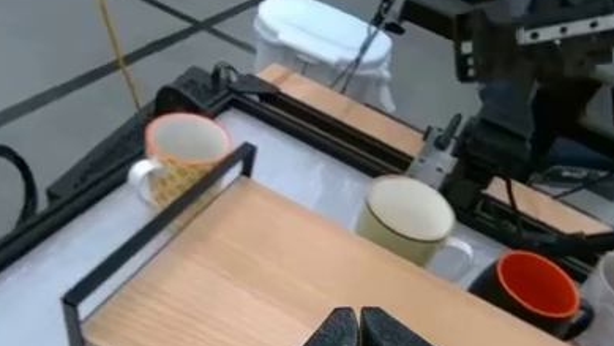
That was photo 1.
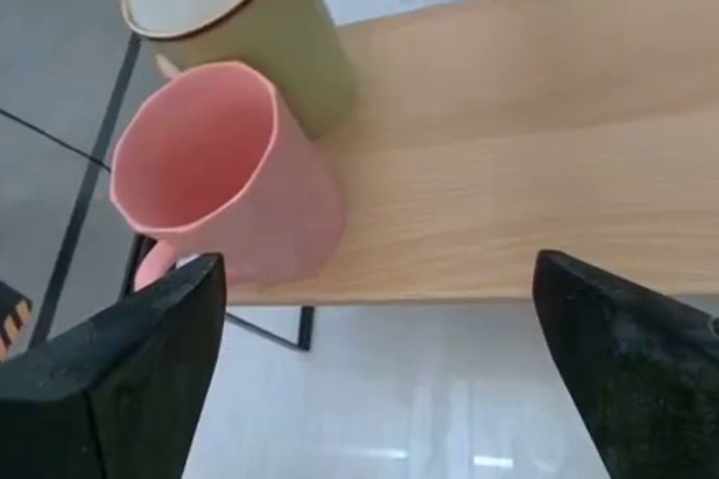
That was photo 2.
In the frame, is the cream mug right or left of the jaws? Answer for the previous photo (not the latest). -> right
